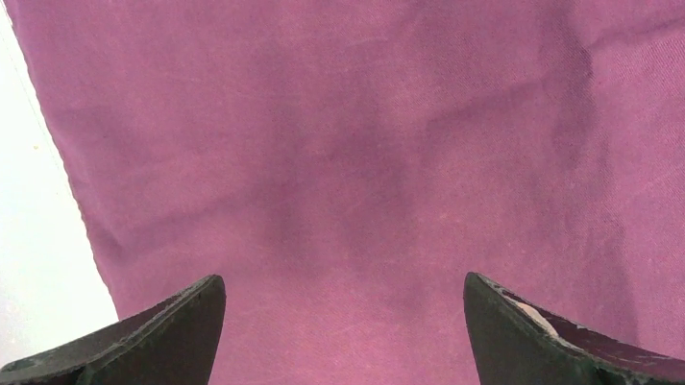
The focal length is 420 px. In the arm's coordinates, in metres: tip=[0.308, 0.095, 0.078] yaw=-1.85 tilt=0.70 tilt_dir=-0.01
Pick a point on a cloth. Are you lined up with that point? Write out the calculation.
Cloth: pixel (347, 192)
Where the gripper would land, going straight down: (371, 241)
Error right in the image ≈ -0.012 m
Error up in the image ≈ 0.025 m
Image right, in the arm's axes = (cos(yaw), sin(yaw)) = (cos(-1.85), sin(-1.85)) = (-0.276, -0.961)
Image up, in the arm's axes = (-sin(yaw), cos(yaw)) = (0.961, -0.276)
Move = error right × image right + error up × image up = -0.012 × (-0.276, -0.961) + 0.025 × (0.961, -0.276) = (0.027, 0.005) m
Goal = tip + move = (0.308, 0.095) + (0.027, 0.005) = (0.335, 0.100) m
Length of the move = √(0.027² + 0.005²) = 0.027 m
Lined up (within 0.02 m)? 0.027 ≥ 0.02, so no
